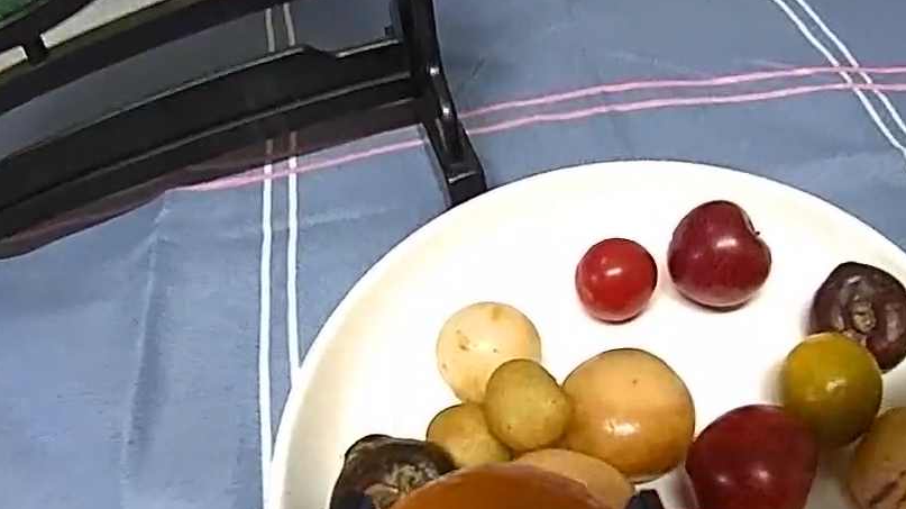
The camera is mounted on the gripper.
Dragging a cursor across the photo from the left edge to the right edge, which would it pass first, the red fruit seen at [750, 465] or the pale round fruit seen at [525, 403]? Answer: the pale round fruit
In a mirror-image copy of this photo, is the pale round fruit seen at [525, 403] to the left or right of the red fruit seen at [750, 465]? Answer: right
